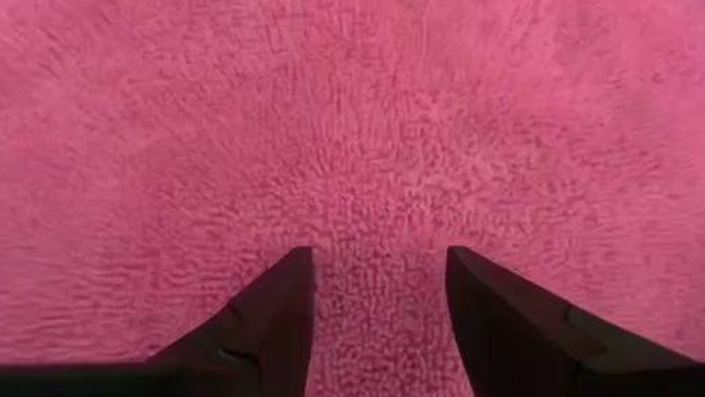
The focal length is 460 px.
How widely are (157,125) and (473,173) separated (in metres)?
0.100

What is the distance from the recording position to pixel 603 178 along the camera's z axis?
0.152 m

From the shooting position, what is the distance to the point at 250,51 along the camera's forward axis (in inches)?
5.62

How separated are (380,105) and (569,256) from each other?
0.076m

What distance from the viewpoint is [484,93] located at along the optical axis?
0.152 meters

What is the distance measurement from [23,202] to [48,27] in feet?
0.175

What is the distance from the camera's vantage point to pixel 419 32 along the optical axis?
0.500 ft

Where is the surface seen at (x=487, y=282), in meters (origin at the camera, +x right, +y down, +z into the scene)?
(0.025, 0.016, 0.086)

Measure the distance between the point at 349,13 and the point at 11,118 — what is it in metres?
0.108

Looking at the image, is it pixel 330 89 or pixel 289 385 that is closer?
pixel 289 385

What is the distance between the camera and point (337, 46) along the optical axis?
0.147m

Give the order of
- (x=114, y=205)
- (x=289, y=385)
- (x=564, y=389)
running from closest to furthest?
1. (x=564, y=389)
2. (x=289, y=385)
3. (x=114, y=205)

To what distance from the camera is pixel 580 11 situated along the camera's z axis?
163 millimetres

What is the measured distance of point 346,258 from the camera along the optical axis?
136 millimetres

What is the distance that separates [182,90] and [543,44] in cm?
12.3

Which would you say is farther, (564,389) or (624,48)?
(624,48)

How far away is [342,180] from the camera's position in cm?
14.0

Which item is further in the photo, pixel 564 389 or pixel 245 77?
pixel 245 77

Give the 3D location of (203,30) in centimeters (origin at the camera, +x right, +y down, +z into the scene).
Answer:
(-4.7, -5.4, 14.1)

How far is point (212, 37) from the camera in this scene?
14.1cm

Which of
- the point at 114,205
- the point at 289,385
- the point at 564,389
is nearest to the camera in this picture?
the point at 564,389

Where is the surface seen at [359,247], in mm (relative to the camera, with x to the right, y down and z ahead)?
(2, 15, 137)
